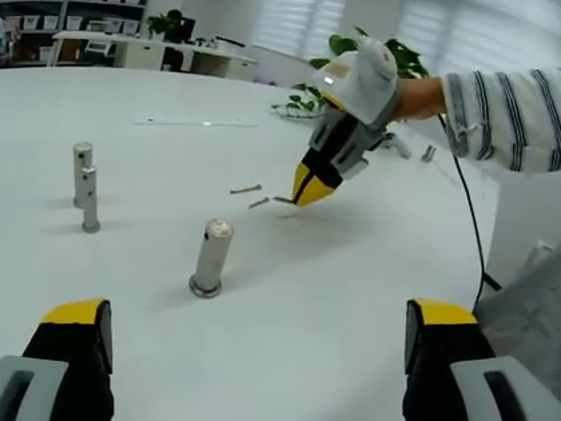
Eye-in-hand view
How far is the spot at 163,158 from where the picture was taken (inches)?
Roughly 14.8 inches from the viewpoint.
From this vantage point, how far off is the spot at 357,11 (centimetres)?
The camera is 243.2 centimetres from the spot at 357,11.
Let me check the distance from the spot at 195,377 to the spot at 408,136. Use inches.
About 60.3 inches apart.
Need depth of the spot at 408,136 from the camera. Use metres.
Somewhere near 1.395 metres.
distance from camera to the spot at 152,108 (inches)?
That's 21.3 inches.
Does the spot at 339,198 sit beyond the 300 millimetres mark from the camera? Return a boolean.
True
